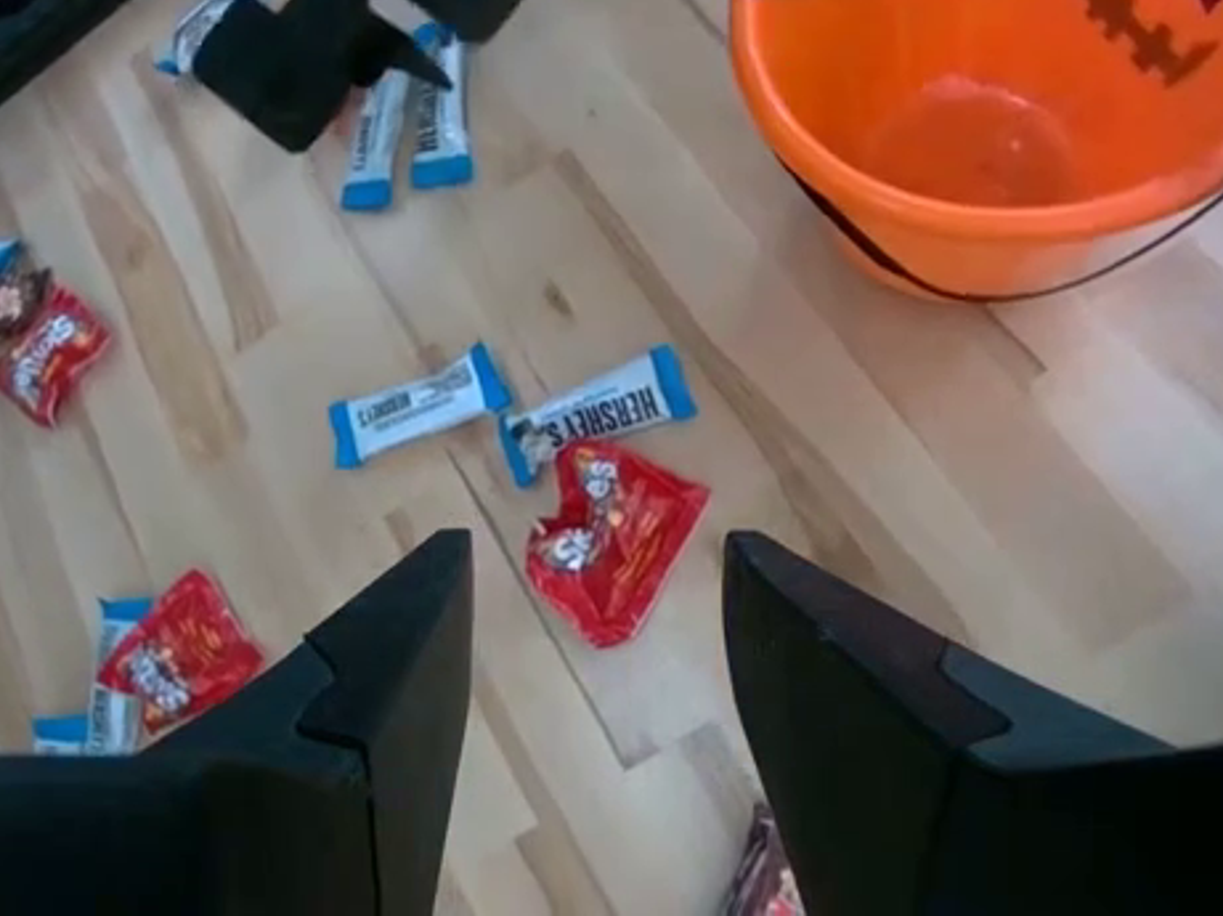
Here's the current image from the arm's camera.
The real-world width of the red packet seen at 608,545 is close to 5.3 cm.
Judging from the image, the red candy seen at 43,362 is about 6.7 cm long.
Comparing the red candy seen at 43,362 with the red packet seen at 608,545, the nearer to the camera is the red packet.
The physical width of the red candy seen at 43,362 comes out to 3.8 cm.
